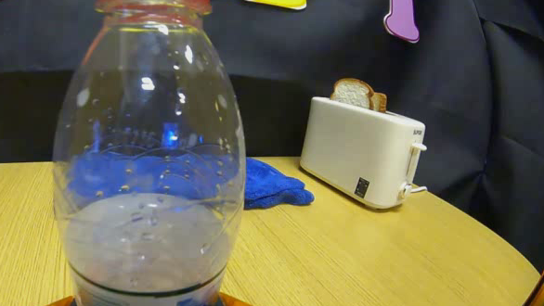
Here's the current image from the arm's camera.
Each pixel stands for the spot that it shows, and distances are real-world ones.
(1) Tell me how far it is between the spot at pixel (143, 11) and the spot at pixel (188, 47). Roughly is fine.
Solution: 2 cm
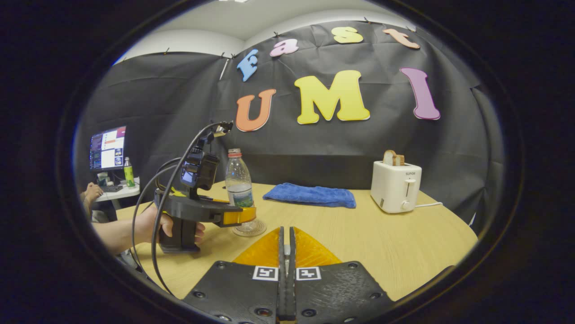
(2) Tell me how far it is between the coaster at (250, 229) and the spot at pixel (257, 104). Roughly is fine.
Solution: 83 cm
